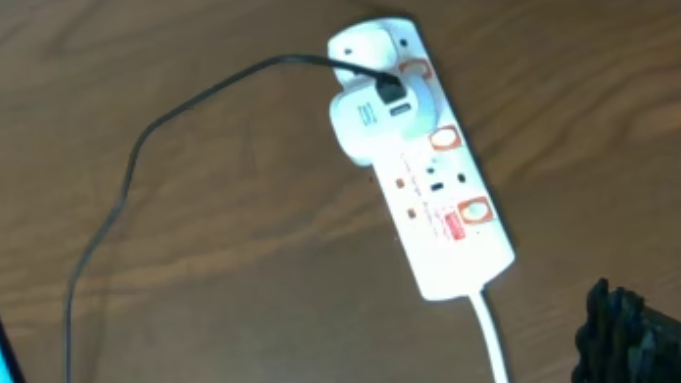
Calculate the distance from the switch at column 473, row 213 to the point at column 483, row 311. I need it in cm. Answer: 6.5 cm.
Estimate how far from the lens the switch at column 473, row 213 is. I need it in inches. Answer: 17.7 in.
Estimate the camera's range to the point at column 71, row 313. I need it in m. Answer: 0.502 m.
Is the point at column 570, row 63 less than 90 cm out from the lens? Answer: Yes.
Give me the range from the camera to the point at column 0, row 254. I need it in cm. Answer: 52.3 cm.
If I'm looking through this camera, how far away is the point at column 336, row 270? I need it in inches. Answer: 18.7 in.
